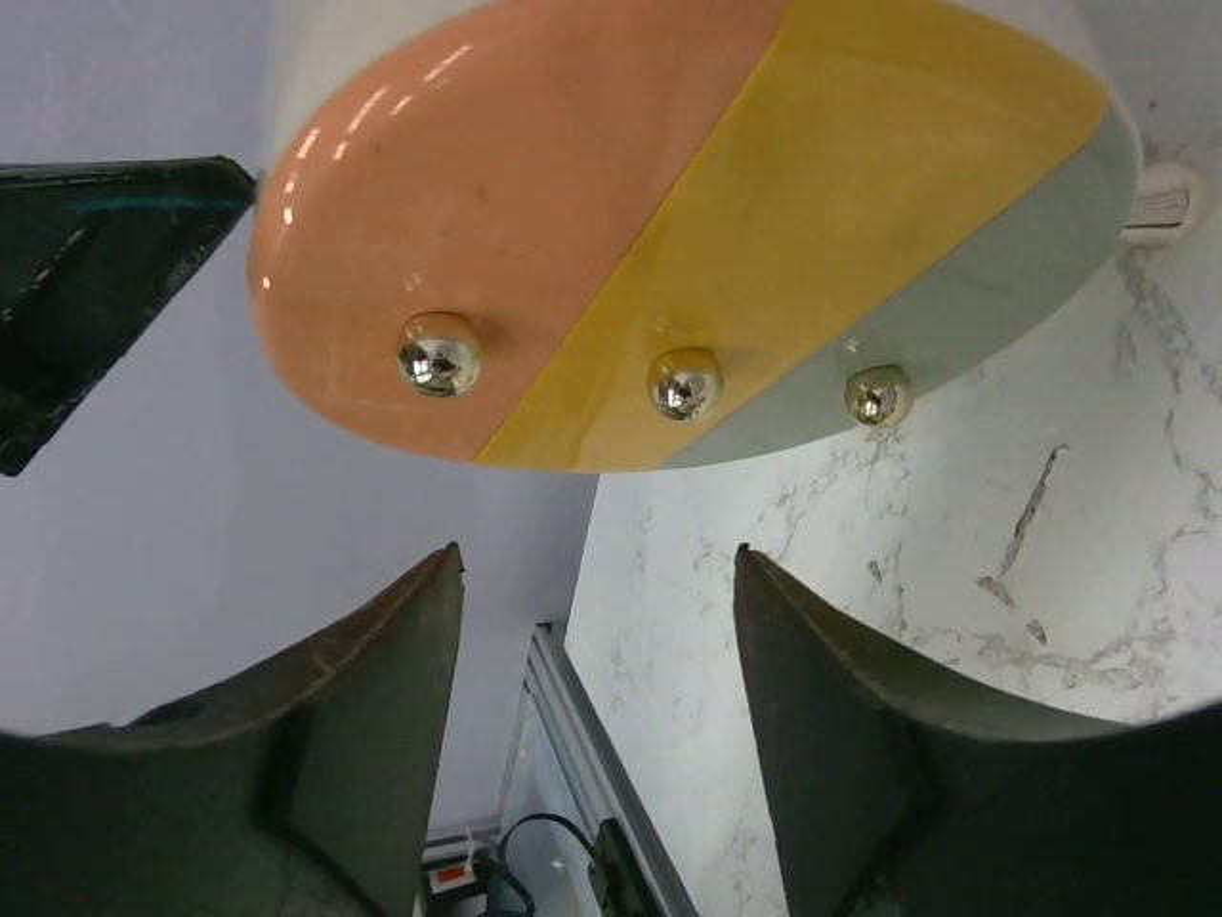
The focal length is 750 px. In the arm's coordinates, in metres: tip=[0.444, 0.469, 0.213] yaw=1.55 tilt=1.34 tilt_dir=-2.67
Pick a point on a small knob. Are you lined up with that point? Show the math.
Small knob: pixel (440, 354)
Spot straight below the gripper: (1146, 565)
Offset right in the picture: about -0.043 m
Offset up in the picture: about 0.053 m
Picture right, in the arm's axes = (cos(yaw), sin(yaw)) = (cos(1.55), sin(1.55)) = (0.021, 1.000)
Picture up, in the arm's axes = (-sin(yaw), cos(yaw)) = (-1.000, 0.021)
Move = offset right * picture right + offset up * picture up = -0.043 * (0.021, 1.000) + 0.053 * (-1.000, 0.021) = (-0.054, -0.042) m
Goal = tip + move = (0.444, 0.469) + (-0.054, -0.042) = (0.390, 0.427) m
Length of the move = sqrt((-0.054)^2 + (-0.042)^2) = 0.068 m
Lined up (within 0.02 m)? 0.068 >= 0.02, so no
